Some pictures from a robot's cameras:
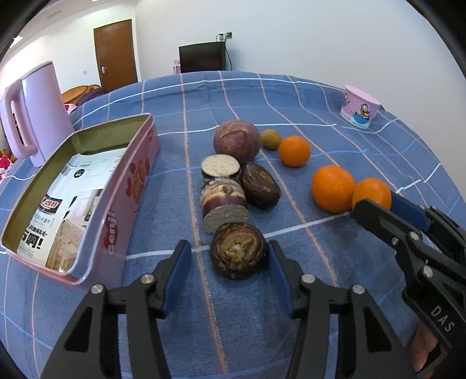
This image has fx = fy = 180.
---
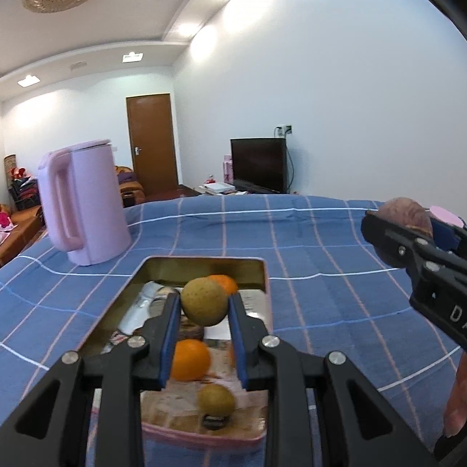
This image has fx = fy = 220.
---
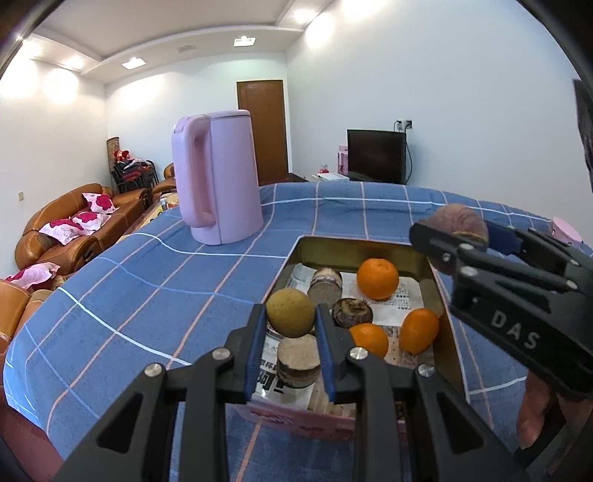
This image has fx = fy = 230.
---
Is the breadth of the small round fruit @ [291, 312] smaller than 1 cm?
No
